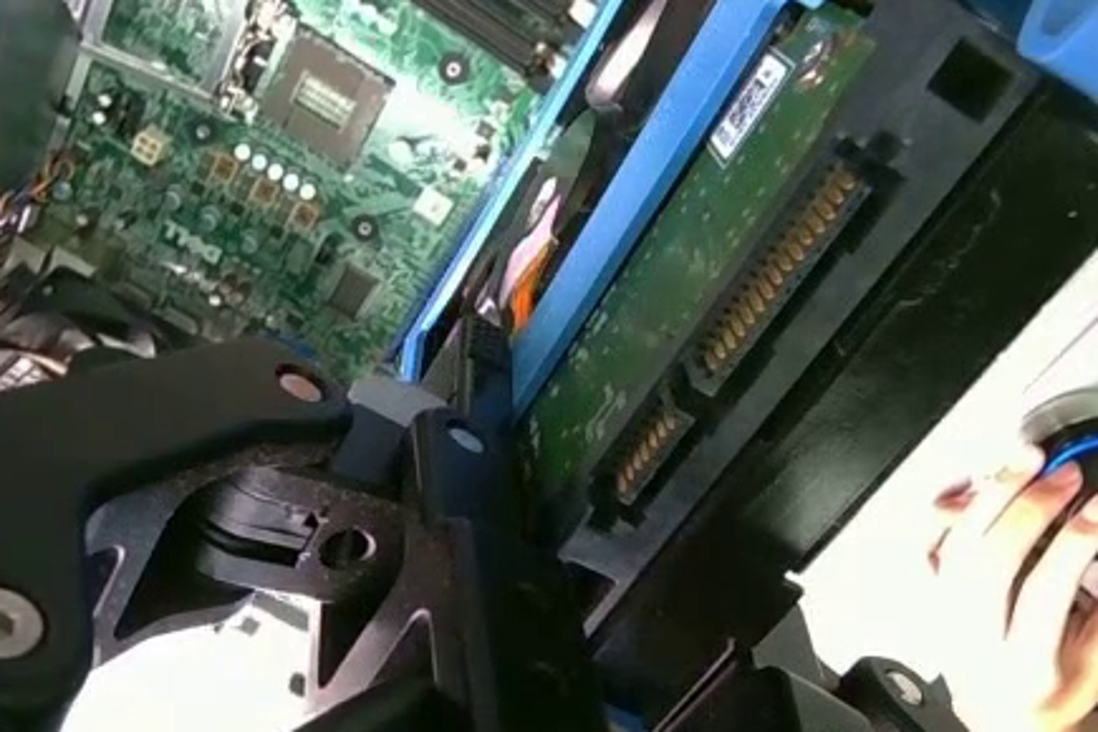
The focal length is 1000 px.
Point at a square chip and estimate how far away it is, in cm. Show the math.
Position in the image: (326, 97)
Edges: (277, 71), (372, 124)
Span in pixels = sqrt((372 - 277)^2 + (124 - 71)^2) = 109 px
Actual span: about 4.1 cm
Depth = focal length * actual span / span in pixels = 1000 * 4.1 / 109 = 37.6 cm
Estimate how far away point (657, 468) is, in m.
0.111
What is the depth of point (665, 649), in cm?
12.1
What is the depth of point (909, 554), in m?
0.496
